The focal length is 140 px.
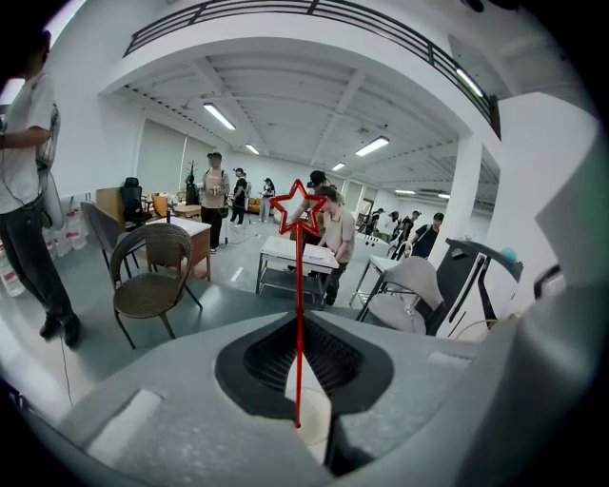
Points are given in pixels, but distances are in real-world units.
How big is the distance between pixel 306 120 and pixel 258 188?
11.288 ft

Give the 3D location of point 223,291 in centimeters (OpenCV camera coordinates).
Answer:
(-76.3, 48.7, 125.0)

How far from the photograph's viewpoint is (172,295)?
0.590 metres

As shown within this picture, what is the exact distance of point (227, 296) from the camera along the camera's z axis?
1217 mm

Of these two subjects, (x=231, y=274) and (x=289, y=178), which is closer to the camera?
(x=231, y=274)

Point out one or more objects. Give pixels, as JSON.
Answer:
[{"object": "stick", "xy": [300, 282]}]

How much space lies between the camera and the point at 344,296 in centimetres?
215.9

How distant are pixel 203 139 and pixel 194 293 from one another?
5353 millimetres

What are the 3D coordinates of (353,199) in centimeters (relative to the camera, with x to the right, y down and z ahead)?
(191.9, -157.3, 503.5)

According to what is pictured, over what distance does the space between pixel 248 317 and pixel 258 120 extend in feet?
13.585

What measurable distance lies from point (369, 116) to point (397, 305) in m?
2.841

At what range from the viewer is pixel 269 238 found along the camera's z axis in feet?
4.905

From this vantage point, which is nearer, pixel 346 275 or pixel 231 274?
pixel 231 274

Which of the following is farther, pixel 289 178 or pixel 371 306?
pixel 289 178

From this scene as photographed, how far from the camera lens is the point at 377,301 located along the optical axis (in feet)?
2.970

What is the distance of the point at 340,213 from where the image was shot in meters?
1.421

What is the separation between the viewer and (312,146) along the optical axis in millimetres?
4053

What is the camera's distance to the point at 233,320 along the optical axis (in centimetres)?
99.0
